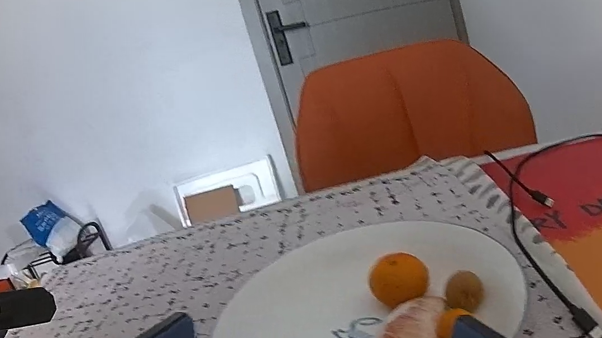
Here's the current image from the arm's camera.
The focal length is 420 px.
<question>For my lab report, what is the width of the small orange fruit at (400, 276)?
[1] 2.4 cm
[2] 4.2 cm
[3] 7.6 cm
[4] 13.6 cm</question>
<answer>2</answer>
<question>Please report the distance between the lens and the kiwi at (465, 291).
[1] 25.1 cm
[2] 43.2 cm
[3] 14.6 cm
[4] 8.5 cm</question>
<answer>1</answer>
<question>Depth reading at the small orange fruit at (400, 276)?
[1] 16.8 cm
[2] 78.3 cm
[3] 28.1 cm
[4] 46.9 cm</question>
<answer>3</answer>
